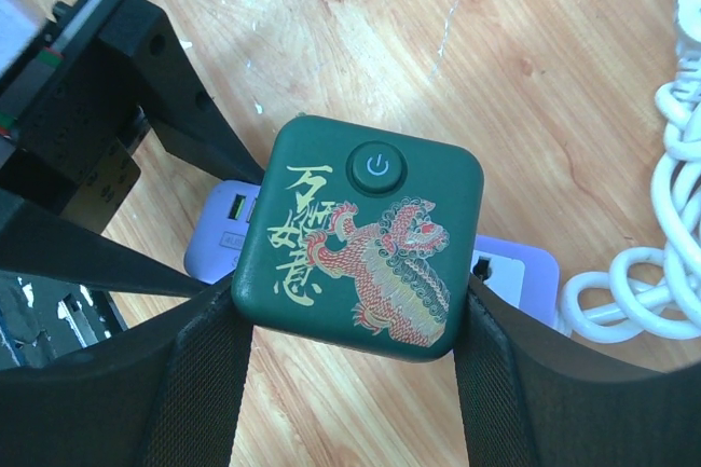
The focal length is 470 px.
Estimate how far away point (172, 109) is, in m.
0.17
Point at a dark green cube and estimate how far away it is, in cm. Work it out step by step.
Location: (352, 274)
Endpoints: (252, 212), (469, 262)
Apparent size = √((469 − 252)² + (262 − 212)²) = 223 px
Real size ≈ 5.4 cm
Depth = focal length × real size ÷ apparent size = 470 × 5.4 ÷ 223 = 11.4 cm
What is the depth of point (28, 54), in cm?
13.9
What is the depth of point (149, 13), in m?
0.15
